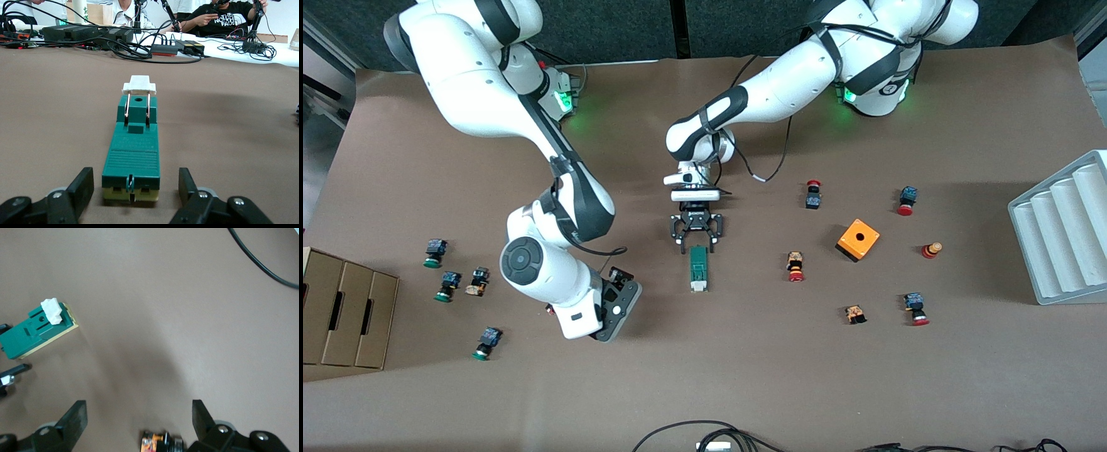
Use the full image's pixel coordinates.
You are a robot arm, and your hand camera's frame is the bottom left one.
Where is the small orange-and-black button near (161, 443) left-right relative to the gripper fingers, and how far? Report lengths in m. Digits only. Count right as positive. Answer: 0.028
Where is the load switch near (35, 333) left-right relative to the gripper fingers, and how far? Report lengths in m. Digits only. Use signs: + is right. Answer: -0.176
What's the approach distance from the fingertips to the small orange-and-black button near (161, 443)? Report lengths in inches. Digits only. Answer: 3.7
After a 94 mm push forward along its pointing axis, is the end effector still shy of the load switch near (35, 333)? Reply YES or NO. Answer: YES
